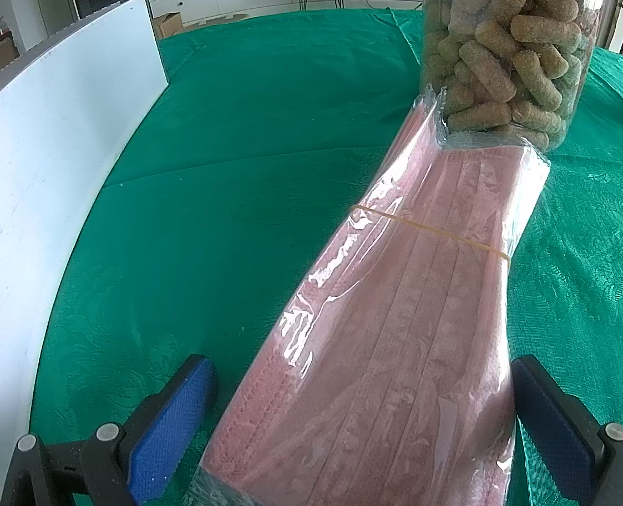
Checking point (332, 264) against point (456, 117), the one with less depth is point (332, 264).
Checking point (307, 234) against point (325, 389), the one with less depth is point (325, 389).
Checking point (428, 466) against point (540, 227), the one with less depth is point (428, 466).
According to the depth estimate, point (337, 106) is 22.0 cm from the camera.
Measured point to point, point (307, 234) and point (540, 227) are 11.5 cm apart.
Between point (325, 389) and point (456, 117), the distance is 17.0 cm.
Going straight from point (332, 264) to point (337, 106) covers 14.5 cm.
